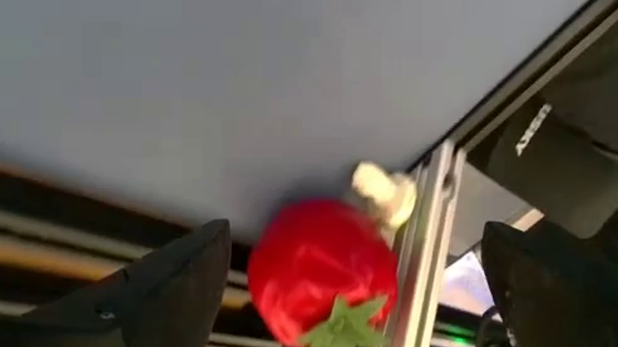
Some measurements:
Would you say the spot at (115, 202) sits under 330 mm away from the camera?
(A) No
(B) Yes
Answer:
B
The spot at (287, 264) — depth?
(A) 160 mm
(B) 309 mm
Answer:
A
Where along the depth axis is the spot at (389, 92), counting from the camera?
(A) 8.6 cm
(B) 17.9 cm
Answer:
B
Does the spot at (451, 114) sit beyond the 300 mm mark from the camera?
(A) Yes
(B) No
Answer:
B
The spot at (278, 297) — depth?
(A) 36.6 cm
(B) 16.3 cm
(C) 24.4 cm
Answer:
B
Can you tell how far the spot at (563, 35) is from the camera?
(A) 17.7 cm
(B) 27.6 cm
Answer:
A
